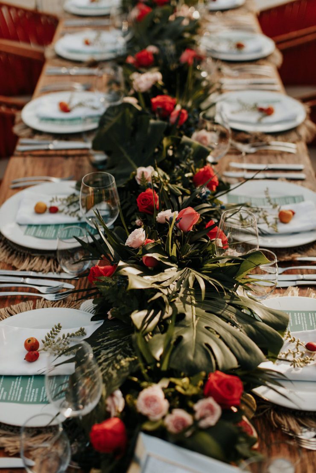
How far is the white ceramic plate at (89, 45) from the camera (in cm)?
259.2
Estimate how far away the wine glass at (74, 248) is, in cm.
123.9
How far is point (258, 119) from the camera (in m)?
2.023
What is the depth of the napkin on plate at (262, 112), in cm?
198.4
